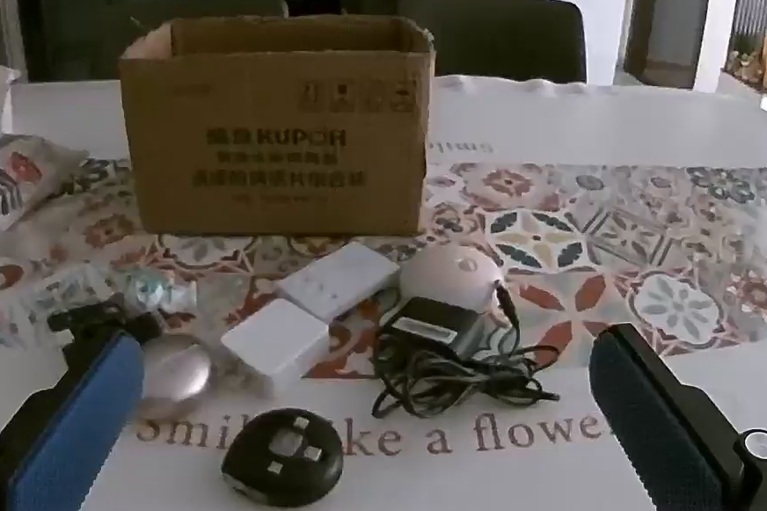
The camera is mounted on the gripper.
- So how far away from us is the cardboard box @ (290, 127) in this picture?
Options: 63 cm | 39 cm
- 39 cm
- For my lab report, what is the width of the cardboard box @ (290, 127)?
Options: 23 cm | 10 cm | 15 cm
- 23 cm
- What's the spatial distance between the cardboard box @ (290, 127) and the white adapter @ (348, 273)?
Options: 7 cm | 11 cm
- 11 cm
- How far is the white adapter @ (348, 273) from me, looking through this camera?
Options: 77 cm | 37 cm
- 37 cm
